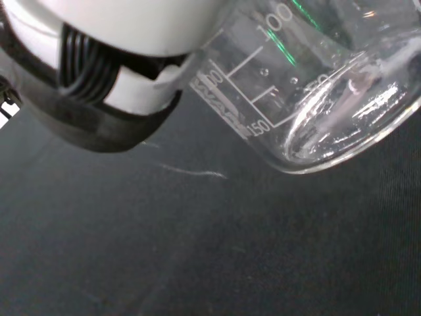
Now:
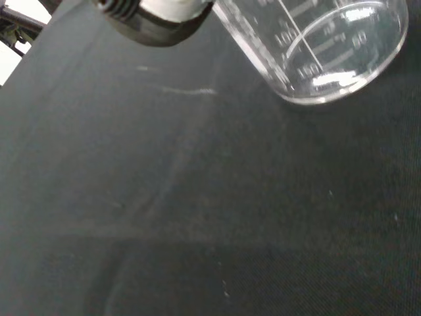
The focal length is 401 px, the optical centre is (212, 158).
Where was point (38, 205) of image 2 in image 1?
[4, 289]
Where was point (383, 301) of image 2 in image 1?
out of view
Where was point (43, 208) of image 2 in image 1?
[9, 294]
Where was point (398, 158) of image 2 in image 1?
out of view
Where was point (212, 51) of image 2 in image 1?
[220, 133]
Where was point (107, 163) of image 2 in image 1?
[91, 247]
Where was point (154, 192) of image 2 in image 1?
[145, 288]
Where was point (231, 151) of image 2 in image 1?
[243, 246]
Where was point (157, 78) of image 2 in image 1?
[158, 155]
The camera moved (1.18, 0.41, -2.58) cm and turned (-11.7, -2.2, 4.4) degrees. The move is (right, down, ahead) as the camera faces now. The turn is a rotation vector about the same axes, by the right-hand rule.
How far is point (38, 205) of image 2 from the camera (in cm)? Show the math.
Match in image 1: (4, 289)
Lens distortion: small
Without the rotation = (4, 289) rotated by (11.7, 2.2, -4.4) degrees = (39, 215)
Shift in y = 215 - 205 = 10 px
Pixels from centre = 215 - 158 = 57 px
Depth = (focal length * move down - pixels from centre * move ahead) / shift = (401 * 0.41 - 57 * (-2.58)) / 10 = (164.41 - (-147.06)) / 10 = 311.47 / 10 = 31.1 cm
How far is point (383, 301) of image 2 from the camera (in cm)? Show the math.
Match in image 1: out of view, so can't triangulate
Estimated depth ≈ 11.6 cm
